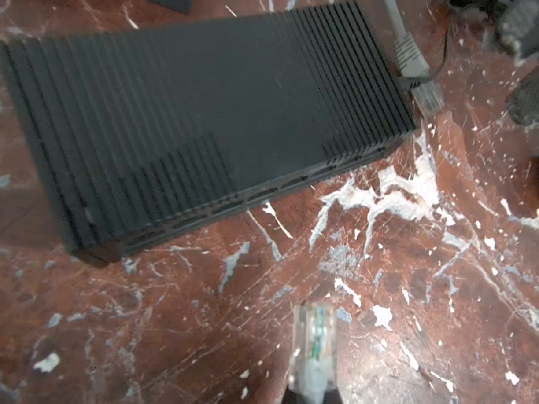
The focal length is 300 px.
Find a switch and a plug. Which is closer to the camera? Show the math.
Switch: pixel (203, 122), depth ≈ 10.5 cm
Plug: pixel (314, 346), depth ≈ 8.2 cm
Comparison: 8.2 < 10.5
Closer: plug
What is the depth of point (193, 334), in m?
0.11
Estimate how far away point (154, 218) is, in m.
0.09
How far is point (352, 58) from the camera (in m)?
0.13
